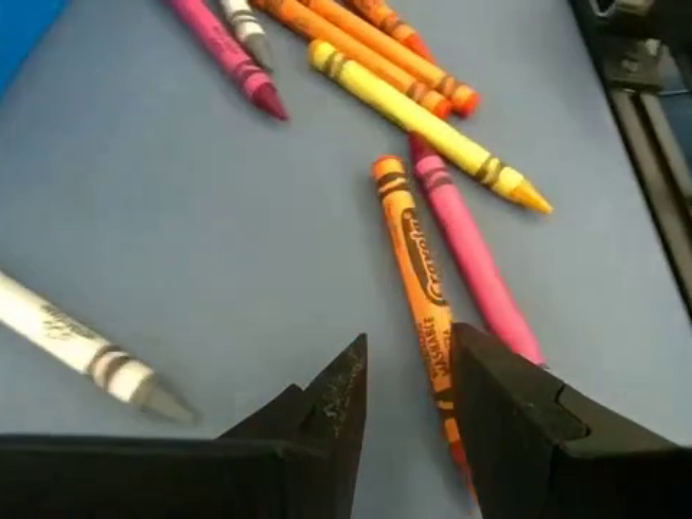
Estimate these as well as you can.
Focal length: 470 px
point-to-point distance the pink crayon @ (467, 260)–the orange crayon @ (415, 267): 1.6 cm.
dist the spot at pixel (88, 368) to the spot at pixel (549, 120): 15.9 cm.
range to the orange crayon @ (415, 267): 11.8 cm.
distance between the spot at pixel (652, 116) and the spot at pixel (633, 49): 2.8 cm.
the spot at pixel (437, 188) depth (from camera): 13.2 cm.
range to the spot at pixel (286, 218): 12.9 cm.
